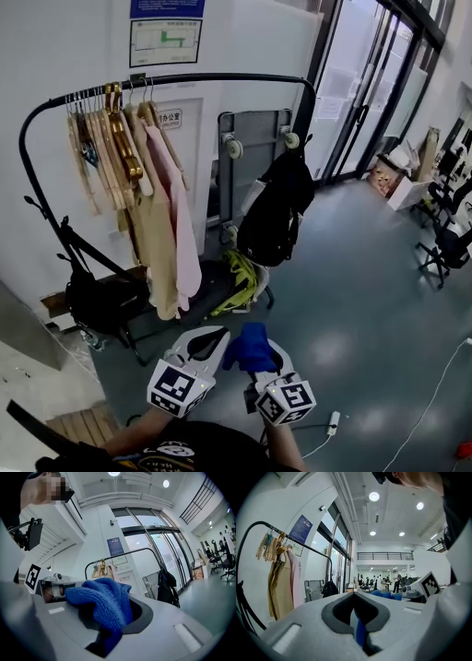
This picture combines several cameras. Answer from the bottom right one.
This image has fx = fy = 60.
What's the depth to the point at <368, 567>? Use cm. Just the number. 554.1
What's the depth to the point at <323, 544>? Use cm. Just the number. 164.8
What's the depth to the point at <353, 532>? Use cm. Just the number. 398.9
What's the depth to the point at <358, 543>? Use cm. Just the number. 559.9
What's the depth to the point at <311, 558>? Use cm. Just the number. 119.6
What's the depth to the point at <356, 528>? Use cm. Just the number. 371.6
